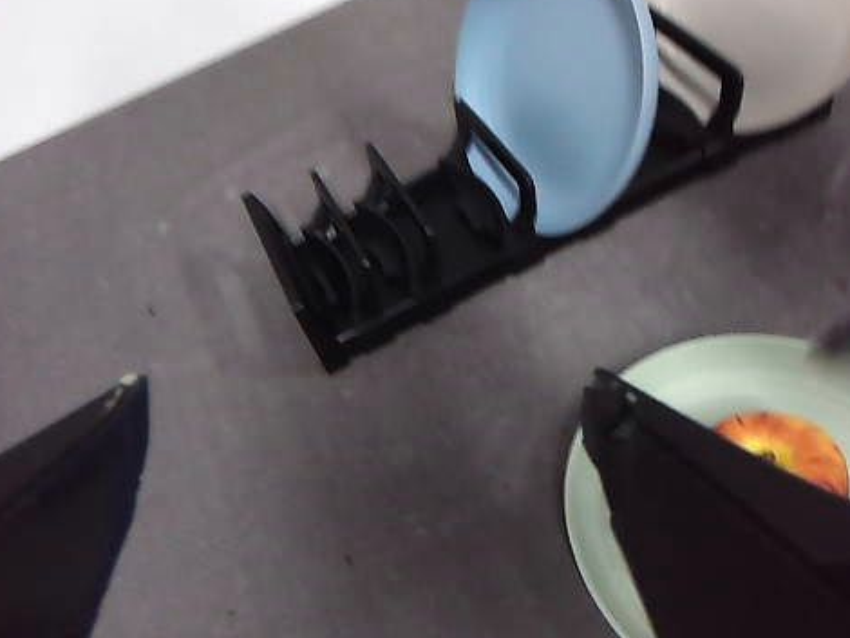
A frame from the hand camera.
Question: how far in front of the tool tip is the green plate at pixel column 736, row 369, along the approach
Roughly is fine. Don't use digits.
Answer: Thirty-one centimetres.

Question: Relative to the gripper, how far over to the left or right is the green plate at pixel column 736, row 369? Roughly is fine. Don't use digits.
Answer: Twenty-two centimetres to the right.

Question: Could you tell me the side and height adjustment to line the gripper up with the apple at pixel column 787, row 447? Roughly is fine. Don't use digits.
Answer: Twenty centimetres to the right, sixteen centimetres down.

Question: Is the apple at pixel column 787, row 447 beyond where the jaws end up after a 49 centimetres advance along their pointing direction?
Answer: No.

